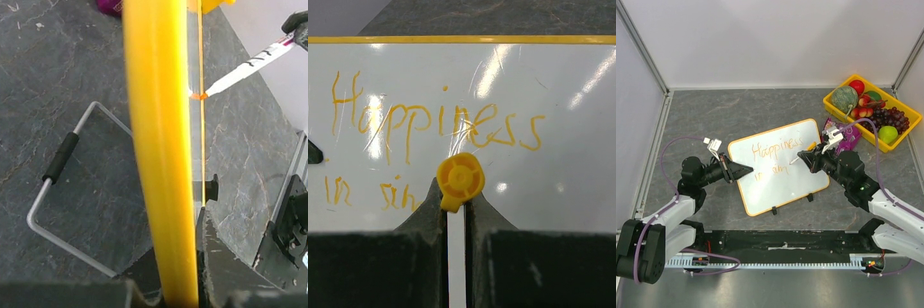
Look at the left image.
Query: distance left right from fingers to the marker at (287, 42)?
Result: The arm's lateral step to align the jaws with the marker at (287, 42) is 7.1 cm right.
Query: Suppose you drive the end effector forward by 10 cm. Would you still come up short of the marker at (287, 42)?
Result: yes
